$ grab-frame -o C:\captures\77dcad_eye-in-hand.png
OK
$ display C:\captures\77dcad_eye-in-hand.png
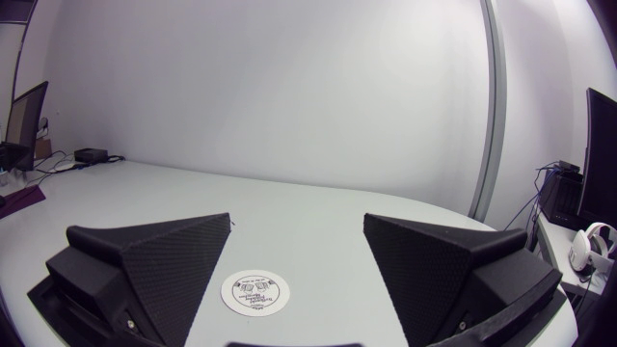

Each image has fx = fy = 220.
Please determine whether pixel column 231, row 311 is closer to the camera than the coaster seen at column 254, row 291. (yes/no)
Yes.

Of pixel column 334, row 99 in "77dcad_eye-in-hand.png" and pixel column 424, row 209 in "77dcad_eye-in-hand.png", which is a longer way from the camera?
Pixel column 334, row 99 in "77dcad_eye-in-hand.png".

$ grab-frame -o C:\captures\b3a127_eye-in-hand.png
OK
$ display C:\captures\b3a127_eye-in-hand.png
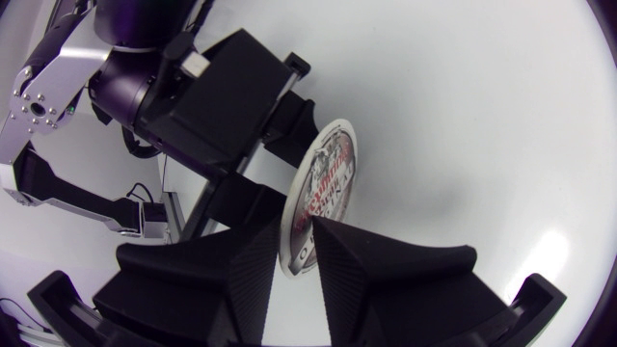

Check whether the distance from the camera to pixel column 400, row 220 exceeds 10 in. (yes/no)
No.

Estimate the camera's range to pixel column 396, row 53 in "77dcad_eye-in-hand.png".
About 26.1 in.

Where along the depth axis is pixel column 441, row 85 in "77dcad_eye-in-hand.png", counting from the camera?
About 26.4 in.

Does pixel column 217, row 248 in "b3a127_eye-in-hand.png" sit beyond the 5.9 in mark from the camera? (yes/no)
No.

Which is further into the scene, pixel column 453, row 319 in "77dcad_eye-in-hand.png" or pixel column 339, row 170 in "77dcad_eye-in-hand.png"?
Pixel column 339, row 170 in "77dcad_eye-in-hand.png".

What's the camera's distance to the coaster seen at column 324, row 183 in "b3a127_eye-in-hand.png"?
About 5.3 in.

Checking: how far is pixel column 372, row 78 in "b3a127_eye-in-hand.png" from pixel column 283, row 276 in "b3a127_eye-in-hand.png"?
About 8.5 in.

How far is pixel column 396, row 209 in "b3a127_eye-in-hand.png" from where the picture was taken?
About 5.8 in.

